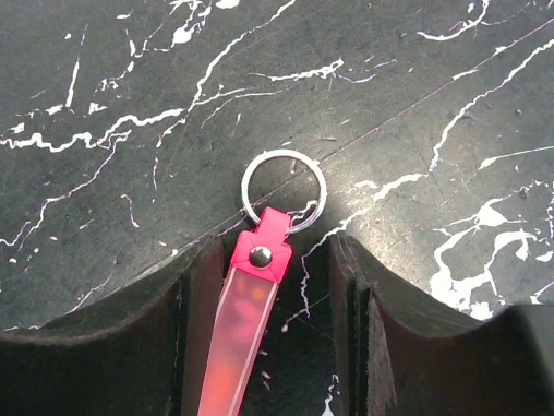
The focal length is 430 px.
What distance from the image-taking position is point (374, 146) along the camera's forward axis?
15.4 cm

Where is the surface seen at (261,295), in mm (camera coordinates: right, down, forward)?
(-5, 30, 150)

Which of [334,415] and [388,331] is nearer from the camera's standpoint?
[388,331]

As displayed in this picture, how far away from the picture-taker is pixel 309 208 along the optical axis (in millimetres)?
155

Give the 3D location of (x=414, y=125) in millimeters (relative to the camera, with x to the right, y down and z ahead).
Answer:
(50, -30, 153)

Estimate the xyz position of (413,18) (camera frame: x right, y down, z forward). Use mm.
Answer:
(51, -71, 155)

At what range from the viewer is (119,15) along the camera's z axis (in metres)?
0.16

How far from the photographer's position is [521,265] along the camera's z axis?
5.88 inches

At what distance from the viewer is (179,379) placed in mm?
95

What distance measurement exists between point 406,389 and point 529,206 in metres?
0.12

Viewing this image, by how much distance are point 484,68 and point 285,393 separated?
0.14 metres

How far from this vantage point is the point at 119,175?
6.26 inches

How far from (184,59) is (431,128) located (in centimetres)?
9.4

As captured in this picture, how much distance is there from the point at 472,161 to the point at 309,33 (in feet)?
0.25

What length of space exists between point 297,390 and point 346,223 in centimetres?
6.1

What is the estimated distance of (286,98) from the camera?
0.513 feet

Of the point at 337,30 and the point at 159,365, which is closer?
the point at 159,365

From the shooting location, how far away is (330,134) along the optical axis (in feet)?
0.51

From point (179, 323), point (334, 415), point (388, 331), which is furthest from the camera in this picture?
point (334, 415)

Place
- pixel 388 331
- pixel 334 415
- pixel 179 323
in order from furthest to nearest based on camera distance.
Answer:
pixel 334 415 > pixel 179 323 > pixel 388 331

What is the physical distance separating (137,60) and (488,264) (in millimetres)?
148

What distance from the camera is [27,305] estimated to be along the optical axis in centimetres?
15.9

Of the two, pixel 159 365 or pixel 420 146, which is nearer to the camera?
pixel 159 365
